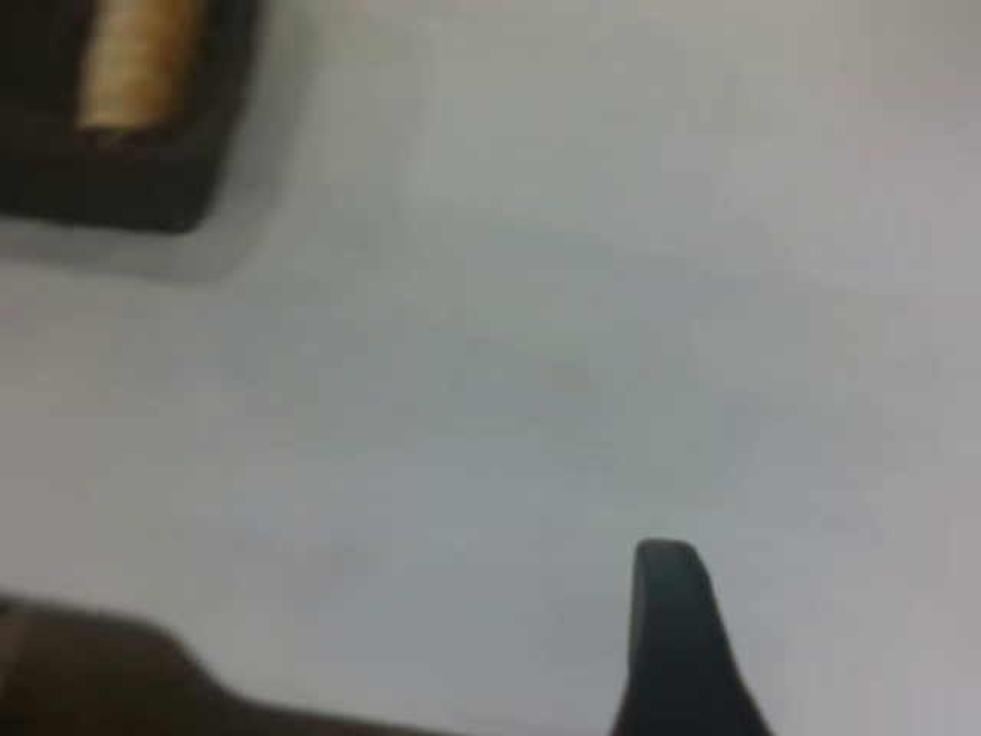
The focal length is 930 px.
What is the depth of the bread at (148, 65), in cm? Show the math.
Physical size ≈ 5.6 cm
Opposite edges: (84, 57), (189, 71)
Size in pixels = √((189 - 84)² + (71 - 57)²) = 106 px
Distance from the camera = focal length · physical size / size in pixels = 930 · 5.6 / 106 = 49.1 cm
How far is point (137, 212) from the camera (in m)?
0.459
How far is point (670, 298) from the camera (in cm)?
48.8
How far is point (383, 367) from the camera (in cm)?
46.4
